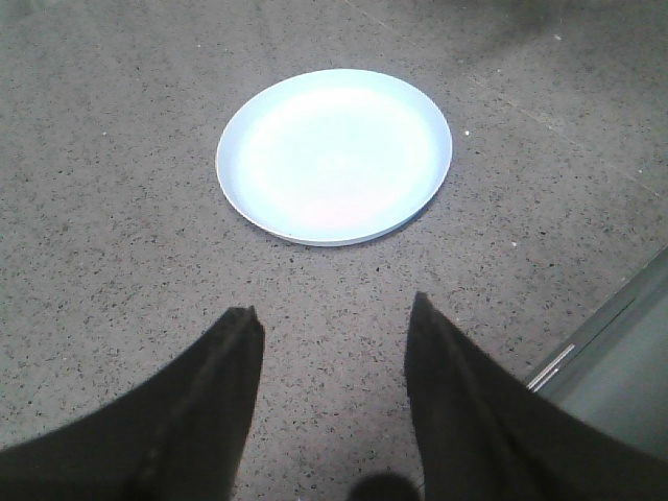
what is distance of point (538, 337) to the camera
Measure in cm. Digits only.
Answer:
31.5
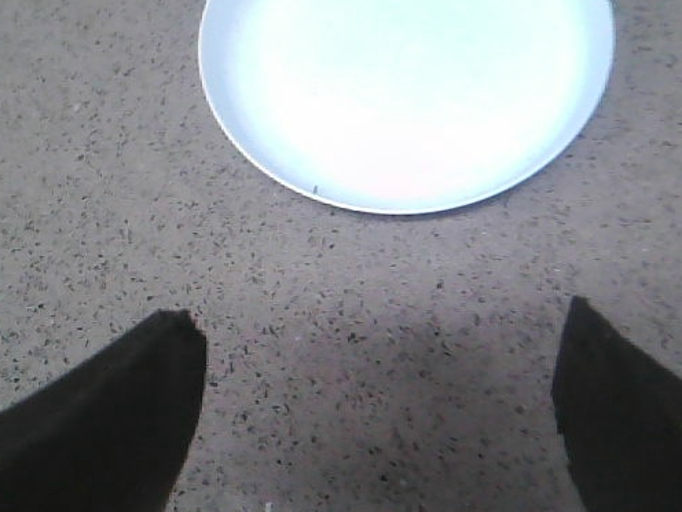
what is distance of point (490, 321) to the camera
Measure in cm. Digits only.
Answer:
26.6
